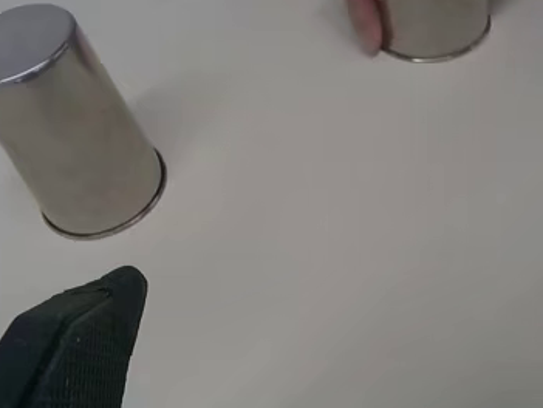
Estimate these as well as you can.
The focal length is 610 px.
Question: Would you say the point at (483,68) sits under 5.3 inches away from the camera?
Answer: No.

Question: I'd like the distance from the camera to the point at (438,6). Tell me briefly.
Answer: The distance from the camera to the point at (438,6) is 275 millimeters.

